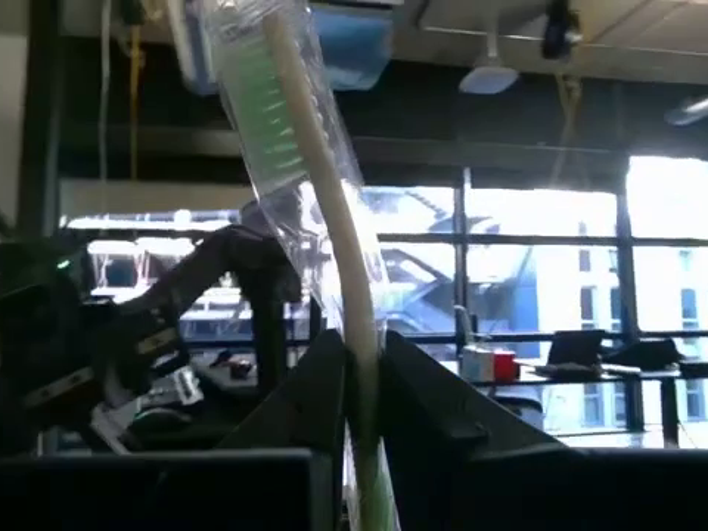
- point (108, 241) distance from lens: 3.01 m.
- depth order point (213, 379) vs point (130, 112) - farther: Point (130, 112).
- point (692, 311) depth value: 4.15 m.
- point (406, 59) distance from lens: 3.51 m.
- distance camera to point (691, 407): 4.10 m.
- distance between point (508, 276) and point (692, 311): 1.68 m.
